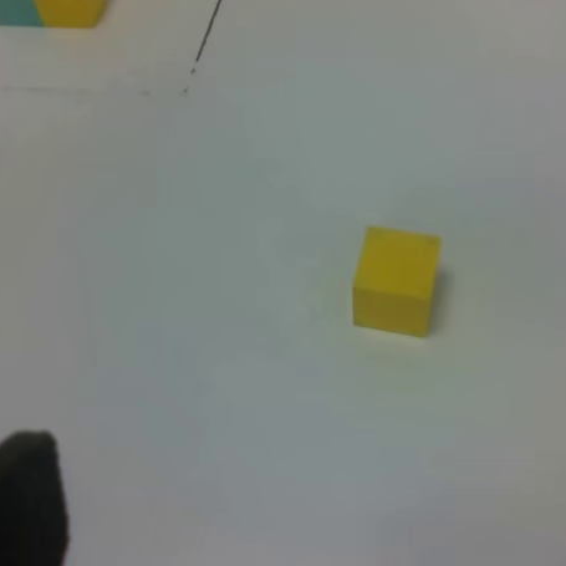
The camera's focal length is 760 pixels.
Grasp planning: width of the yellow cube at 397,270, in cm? about 4.0 cm
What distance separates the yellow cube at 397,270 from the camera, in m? about 0.392 m
